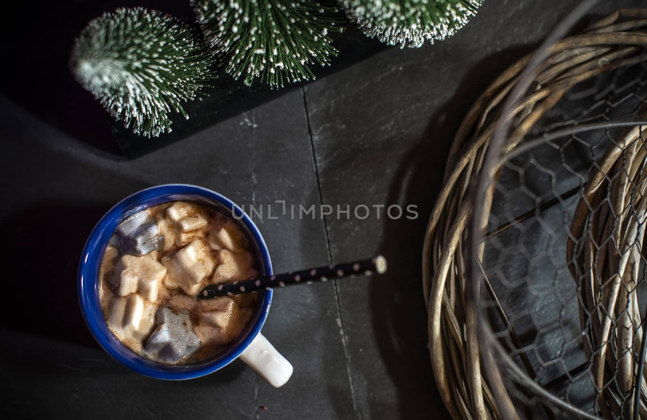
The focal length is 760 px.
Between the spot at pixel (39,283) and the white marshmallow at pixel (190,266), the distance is 9.3 centimeters.
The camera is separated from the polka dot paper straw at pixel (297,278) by 31.1 centimeters.
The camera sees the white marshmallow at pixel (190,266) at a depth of 36.1 centimeters.
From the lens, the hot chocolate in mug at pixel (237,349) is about 35.0 centimeters away.
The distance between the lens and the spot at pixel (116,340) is 35.6 centimeters.
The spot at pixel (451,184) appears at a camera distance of 37.7 centimeters.
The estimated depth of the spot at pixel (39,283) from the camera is 39.6 centimeters.
